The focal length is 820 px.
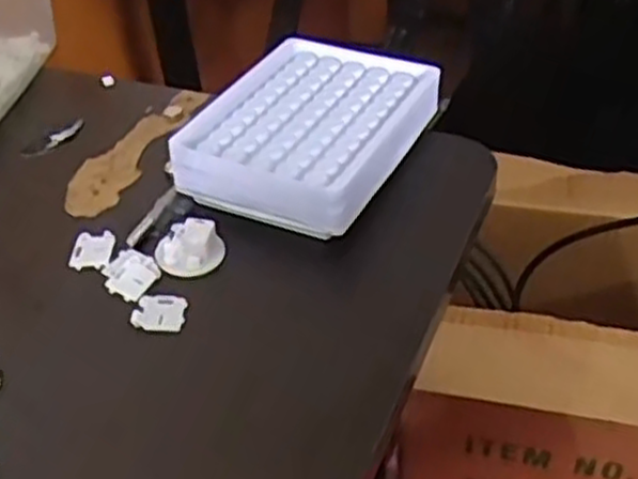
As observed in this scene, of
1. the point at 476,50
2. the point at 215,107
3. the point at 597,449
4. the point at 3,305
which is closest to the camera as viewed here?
the point at 3,305

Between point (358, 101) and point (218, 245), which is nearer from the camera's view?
point (218, 245)

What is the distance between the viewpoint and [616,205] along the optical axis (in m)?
0.67

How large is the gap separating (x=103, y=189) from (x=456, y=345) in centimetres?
26.3

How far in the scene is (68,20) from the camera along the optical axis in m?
0.83

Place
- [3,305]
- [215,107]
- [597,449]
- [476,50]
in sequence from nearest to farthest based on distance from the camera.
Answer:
[3,305] → [215,107] → [597,449] → [476,50]

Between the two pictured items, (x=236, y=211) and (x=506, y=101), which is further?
(x=506, y=101)

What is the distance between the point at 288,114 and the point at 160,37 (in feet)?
1.65

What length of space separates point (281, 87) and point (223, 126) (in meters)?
0.05

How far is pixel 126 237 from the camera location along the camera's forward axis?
0.41 meters

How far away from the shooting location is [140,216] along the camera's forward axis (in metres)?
0.42

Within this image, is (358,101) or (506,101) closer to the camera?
(358,101)

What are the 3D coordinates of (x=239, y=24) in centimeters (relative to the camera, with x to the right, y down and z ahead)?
(-13.9, -38.0, 144.9)

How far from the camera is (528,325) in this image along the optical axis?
23.25 inches

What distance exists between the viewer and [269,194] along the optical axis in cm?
39.5

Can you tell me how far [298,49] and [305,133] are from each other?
0.09 meters

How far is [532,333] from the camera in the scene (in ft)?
1.91

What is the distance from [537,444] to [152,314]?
0.30m

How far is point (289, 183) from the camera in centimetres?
38.9

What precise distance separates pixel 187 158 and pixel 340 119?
0.276 ft

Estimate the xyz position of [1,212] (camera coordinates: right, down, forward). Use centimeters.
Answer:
(-17.2, -1.5, 44.3)

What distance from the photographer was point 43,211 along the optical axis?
17.29 inches

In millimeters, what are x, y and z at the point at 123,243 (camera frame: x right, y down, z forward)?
(-98, 2, 409)
